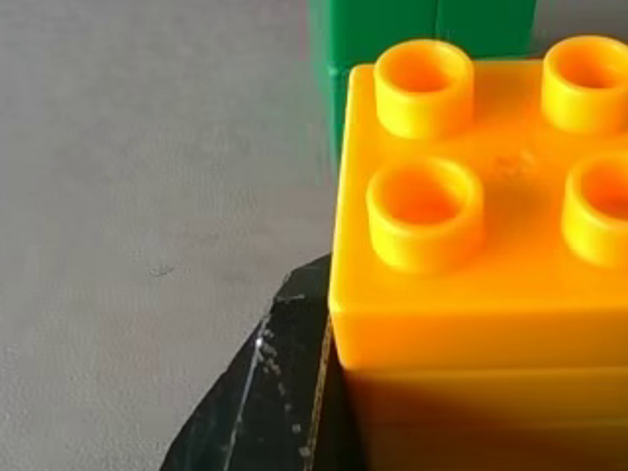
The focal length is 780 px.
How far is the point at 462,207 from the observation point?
0.224 feet

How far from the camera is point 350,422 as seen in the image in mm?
78

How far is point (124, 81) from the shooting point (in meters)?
0.148

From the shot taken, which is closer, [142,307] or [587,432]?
[587,432]

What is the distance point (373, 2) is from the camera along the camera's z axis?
0.365 ft

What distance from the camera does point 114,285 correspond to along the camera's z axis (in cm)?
11.5

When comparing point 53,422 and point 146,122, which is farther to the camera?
point 146,122

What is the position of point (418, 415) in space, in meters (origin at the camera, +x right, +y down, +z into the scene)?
(0.010, 0.018, 0.076)

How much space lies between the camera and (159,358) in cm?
10.5

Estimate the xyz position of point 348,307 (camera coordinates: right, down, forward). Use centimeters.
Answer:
(0.3, 0.6, 6.6)

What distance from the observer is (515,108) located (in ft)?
0.263

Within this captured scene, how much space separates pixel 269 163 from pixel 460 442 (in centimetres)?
6.5

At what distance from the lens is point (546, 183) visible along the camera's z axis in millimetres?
71

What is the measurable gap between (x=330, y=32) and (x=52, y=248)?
0.172 ft

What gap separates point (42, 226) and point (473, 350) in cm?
8.0

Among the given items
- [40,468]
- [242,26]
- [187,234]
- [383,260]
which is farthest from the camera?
[242,26]

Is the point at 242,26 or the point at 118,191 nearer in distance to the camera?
the point at 118,191

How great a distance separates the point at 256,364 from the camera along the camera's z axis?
7.6 cm

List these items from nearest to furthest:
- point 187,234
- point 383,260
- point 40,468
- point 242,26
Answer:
point 383,260 → point 40,468 → point 187,234 → point 242,26

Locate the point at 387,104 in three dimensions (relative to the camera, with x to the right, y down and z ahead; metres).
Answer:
(0.008, -0.013, 0.078)

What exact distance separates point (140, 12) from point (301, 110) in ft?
0.157

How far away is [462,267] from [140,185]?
2.97 inches
